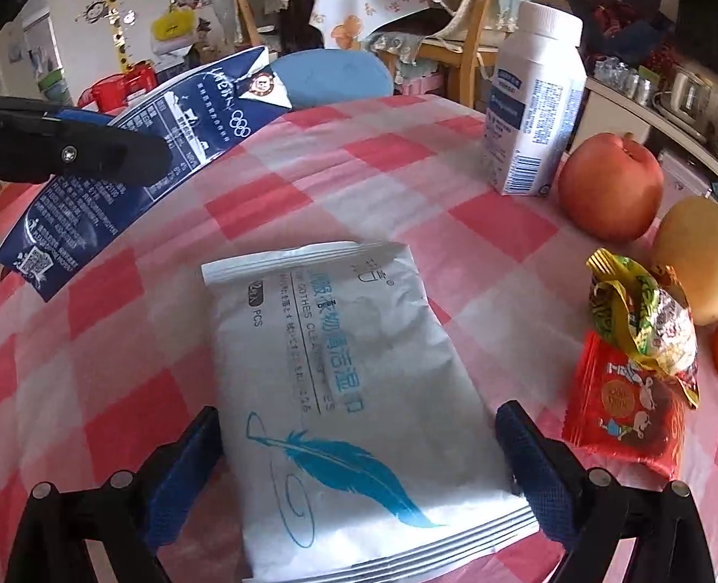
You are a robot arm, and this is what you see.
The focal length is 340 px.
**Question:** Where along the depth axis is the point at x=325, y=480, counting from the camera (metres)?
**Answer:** 0.079

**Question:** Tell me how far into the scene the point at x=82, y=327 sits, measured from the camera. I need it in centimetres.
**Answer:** 14.1

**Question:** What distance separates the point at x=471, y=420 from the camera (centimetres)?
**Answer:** 9.6

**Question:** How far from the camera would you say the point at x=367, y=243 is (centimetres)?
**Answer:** 16.5

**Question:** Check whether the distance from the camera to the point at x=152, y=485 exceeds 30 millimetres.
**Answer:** Yep.

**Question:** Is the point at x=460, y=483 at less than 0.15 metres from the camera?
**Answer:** Yep.

